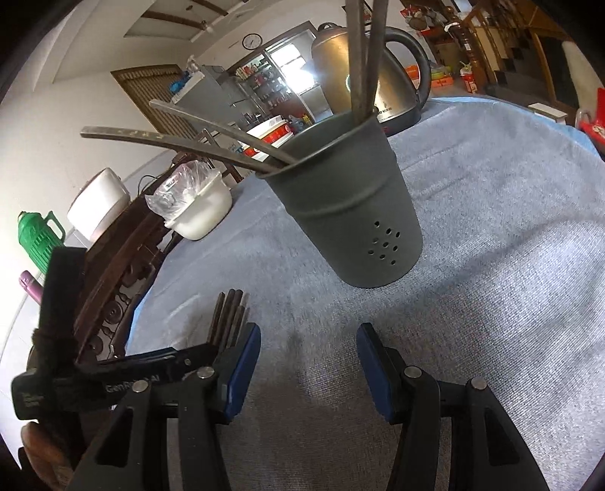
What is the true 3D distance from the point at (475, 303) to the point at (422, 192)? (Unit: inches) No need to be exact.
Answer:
It comes to 5 inches.
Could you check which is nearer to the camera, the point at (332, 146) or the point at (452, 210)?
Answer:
The point at (332, 146) sits closer.
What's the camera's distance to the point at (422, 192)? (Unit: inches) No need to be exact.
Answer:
7 inches from the camera.
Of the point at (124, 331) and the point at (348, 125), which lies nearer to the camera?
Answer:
Closer: the point at (348, 125)
